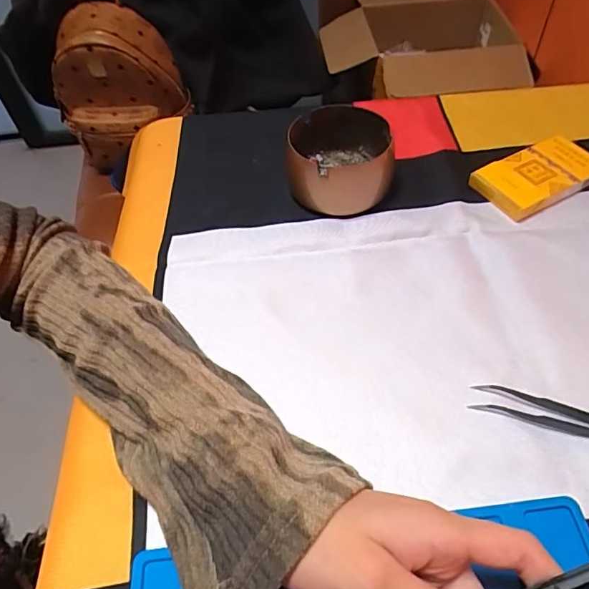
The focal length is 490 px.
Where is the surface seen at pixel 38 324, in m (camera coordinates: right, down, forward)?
(-0.157, 0.018, 0.301)

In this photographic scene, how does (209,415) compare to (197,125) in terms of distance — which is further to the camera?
(197,125)

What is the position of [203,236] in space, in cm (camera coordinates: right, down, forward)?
(-7.3, -4.7, 39.5)

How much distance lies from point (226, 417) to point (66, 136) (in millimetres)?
1807

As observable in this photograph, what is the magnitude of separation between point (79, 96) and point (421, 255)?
2.352 ft

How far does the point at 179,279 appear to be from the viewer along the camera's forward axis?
0.364 m

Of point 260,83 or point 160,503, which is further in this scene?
point 260,83

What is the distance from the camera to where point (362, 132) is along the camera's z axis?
419 millimetres

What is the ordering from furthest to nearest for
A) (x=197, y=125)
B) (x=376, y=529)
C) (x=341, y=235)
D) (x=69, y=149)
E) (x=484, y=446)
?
(x=69, y=149) → (x=197, y=125) → (x=341, y=235) → (x=484, y=446) → (x=376, y=529)

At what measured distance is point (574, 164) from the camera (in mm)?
399

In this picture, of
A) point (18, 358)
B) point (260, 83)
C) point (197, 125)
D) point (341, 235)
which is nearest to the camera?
point (341, 235)

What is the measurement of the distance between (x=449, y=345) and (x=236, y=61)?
84.4 centimetres

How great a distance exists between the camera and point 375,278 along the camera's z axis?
351 millimetres

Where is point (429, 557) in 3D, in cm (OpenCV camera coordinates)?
(5.3, 10.3, 18.8)

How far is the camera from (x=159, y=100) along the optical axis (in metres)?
0.836

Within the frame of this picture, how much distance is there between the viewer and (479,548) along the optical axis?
19.0 cm

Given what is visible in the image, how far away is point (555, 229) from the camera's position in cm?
37.2

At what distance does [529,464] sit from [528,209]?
0.672 ft

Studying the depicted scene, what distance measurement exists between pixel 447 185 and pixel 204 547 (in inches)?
12.99

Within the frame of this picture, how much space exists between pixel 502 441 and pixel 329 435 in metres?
0.098

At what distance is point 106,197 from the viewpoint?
923mm

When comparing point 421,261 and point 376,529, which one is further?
point 421,261

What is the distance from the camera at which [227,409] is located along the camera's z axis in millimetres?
236
